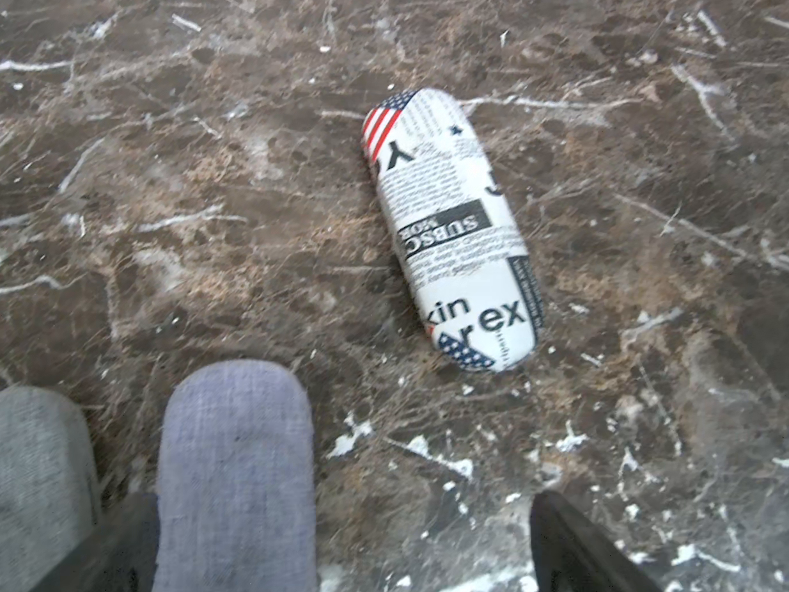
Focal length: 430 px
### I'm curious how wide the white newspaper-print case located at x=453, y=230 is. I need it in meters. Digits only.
0.061

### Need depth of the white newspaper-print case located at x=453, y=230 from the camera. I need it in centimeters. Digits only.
21.5

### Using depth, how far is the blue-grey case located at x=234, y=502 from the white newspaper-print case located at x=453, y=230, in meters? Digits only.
0.148

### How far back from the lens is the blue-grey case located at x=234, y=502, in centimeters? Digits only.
16.2

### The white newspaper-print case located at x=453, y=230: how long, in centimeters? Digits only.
15.6

